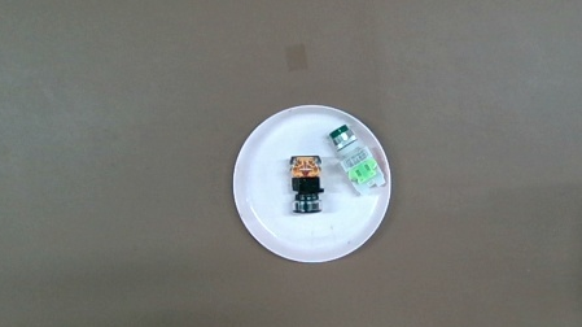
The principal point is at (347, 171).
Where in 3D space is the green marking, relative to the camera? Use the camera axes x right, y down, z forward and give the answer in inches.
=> (0.4, -0.5, 22.8)
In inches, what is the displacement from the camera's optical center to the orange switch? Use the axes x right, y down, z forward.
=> (-1.9, 0.5, 22.8)
